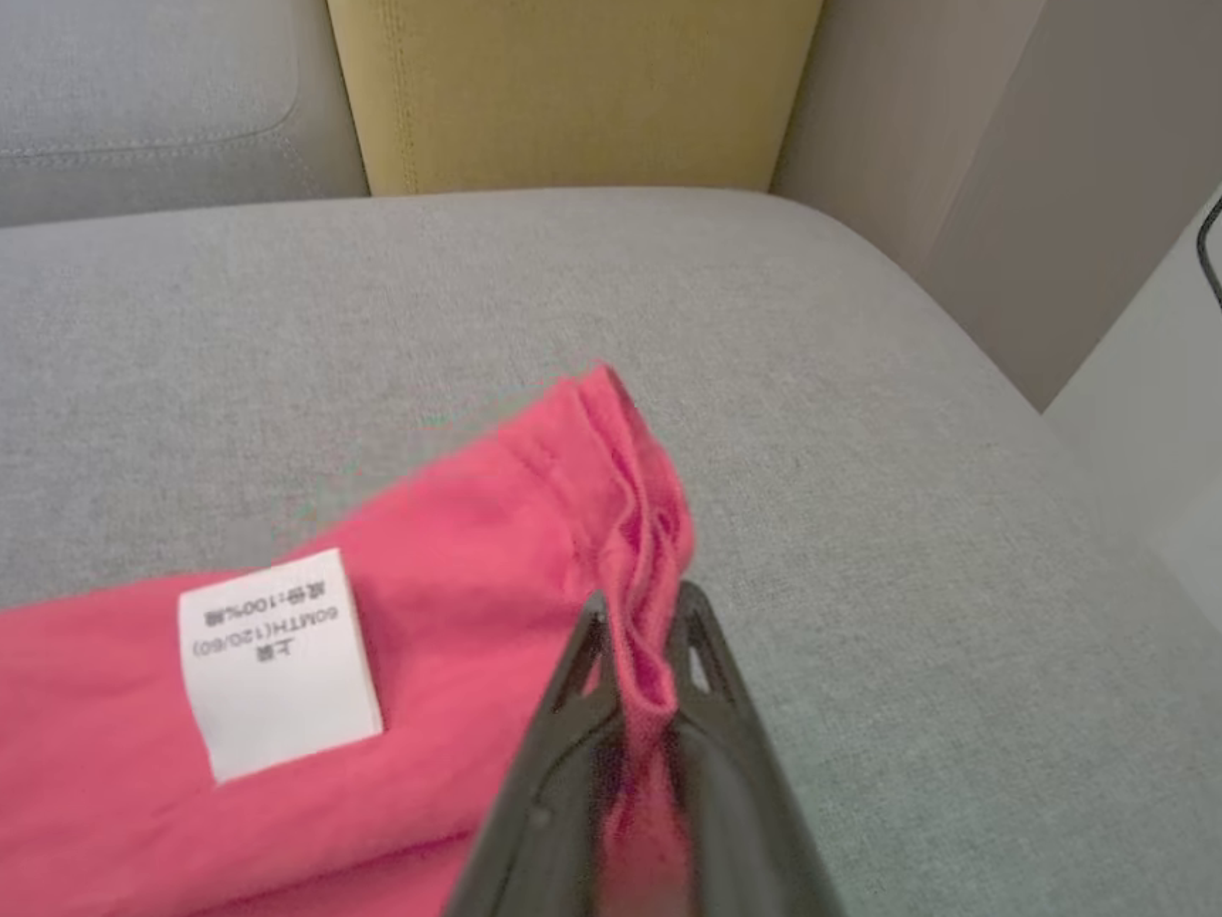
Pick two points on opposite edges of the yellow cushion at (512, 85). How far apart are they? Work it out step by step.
Physical span ≈ 29.2 cm
Edge pixels: (348, 85), (796, 85)
Span in the image = 796 - 348 = 448 px
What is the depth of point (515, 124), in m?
0.43
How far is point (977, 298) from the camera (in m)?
0.46
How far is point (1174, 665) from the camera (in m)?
0.23
